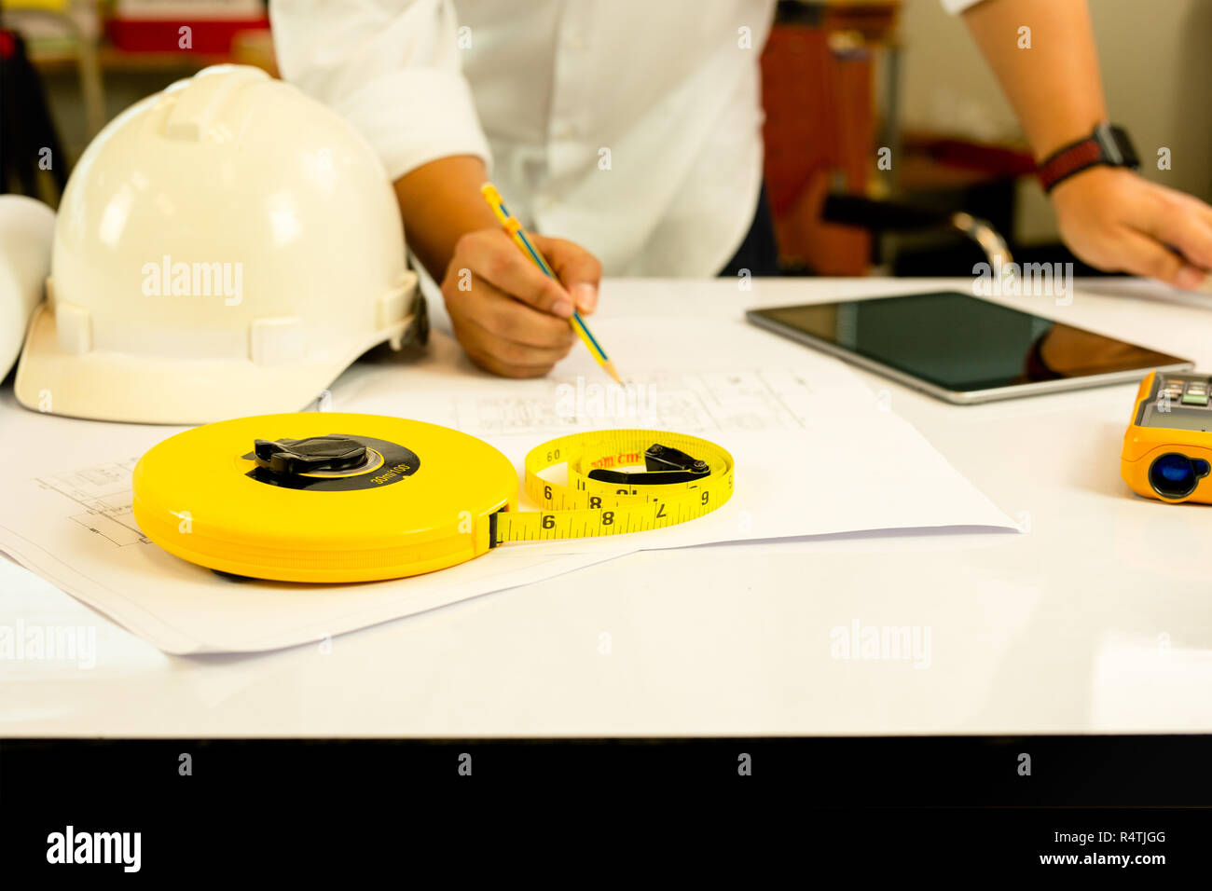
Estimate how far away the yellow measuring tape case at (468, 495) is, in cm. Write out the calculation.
Endpoints: (131, 495), (732, 495)
True size: about 29.6 cm
Size in pixels = 732 - 131 = 601 px
Focal length: about 1090 px
Distance from the camera = focal length * true size / size in pixels = 1090 * 29.6 / 601 = 53.7 cm
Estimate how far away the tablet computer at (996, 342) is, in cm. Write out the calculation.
Endpoints: (749, 311), (1190, 367)
True size: about 37.6 cm
Size in pixels = sqrt((1190 - 749)^2 + (367 - 311)^2) = 445 px
Distance from the camera = focal length * true size / size in pixels = 1090 * 37.6 / 445 = 92.1 cm
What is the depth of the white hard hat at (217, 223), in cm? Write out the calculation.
Endpoints: (30, 323), (420, 323)
True size: about 26.3 cm
Size in pixels = 420 - 30 = 390 px
Distance from the camera = focal length * true size / size in pixels = 1090 * 26.3 / 390 = 73.5 cm
